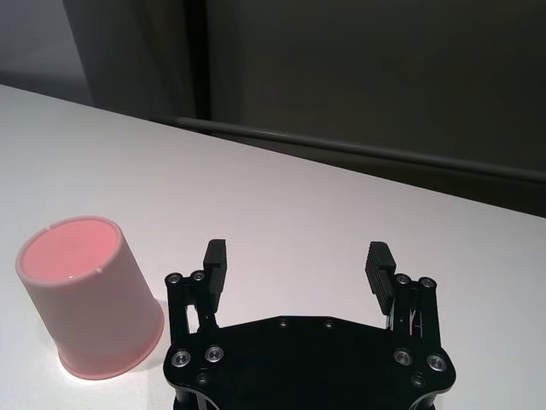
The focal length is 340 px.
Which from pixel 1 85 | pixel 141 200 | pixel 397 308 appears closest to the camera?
pixel 397 308

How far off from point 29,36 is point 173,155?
0.384 m

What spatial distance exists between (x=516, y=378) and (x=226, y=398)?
0.223m

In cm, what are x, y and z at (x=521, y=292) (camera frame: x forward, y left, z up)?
(27.6, -20.5, -7.0)

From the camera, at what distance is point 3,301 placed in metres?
0.251

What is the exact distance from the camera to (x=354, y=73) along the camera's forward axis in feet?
2.615

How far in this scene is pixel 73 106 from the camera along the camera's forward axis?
531 mm

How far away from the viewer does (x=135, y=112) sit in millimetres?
733

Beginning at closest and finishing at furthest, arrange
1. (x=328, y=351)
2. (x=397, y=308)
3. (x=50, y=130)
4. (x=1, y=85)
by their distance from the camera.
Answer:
(x=328, y=351), (x=397, y=308), (x=50, y=130), (x=1, y=85)

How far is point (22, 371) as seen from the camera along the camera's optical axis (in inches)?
8.39

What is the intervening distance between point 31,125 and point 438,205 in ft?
1.806

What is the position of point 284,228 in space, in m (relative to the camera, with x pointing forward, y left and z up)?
(0.328, -0.009, -0.019)

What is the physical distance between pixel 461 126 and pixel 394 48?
253 mm

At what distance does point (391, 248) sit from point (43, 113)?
531 mm

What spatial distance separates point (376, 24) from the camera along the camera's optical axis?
0.724 m

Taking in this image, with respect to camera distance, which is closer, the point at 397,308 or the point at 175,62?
the point at 397,308

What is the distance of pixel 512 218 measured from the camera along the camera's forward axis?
1.151 feet

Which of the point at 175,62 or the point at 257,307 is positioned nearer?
the point at 257,307

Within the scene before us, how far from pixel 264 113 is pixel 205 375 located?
88.2 cm

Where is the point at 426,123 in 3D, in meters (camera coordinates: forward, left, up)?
(0.825, -0.373, 0.210)

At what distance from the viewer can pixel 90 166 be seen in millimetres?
400

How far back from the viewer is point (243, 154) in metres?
0.433
